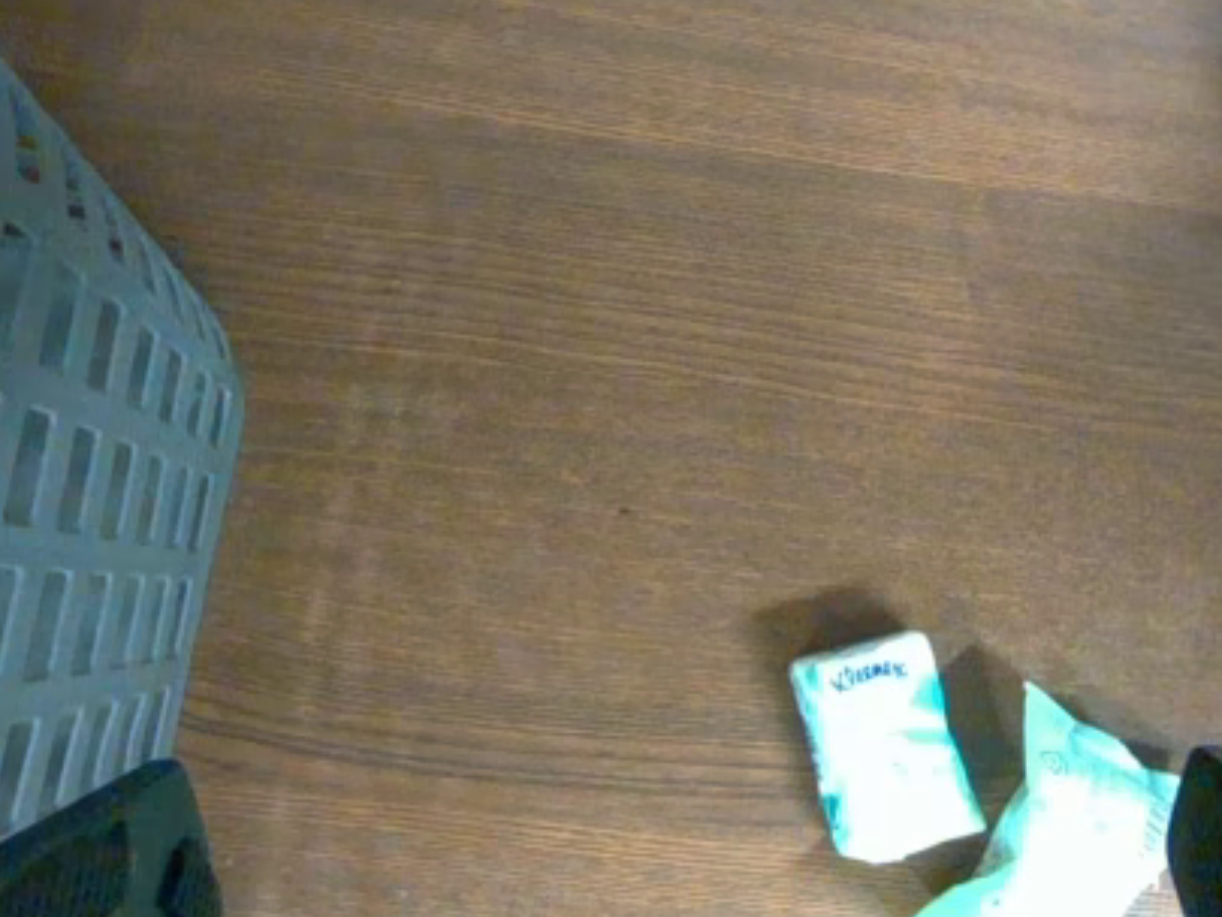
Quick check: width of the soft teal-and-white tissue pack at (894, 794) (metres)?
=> 0.048
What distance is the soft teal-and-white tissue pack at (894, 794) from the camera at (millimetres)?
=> 352
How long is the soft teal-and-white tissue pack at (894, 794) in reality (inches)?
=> 3.0
